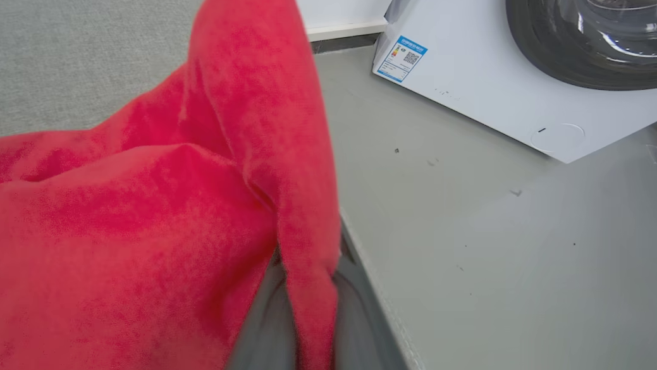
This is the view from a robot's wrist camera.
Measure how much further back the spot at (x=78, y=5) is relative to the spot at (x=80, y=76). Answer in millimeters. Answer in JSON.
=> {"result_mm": 28}
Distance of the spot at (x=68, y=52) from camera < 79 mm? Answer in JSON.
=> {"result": false}
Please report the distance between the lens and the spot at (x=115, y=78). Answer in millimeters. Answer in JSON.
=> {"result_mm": 187}
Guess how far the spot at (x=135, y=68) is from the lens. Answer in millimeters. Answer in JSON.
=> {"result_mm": 197}
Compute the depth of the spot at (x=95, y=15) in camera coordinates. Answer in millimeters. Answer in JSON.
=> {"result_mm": 207}
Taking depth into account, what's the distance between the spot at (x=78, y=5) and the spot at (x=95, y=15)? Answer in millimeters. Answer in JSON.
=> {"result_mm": 15}
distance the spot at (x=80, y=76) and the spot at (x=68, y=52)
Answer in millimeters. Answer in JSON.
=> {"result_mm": 22}
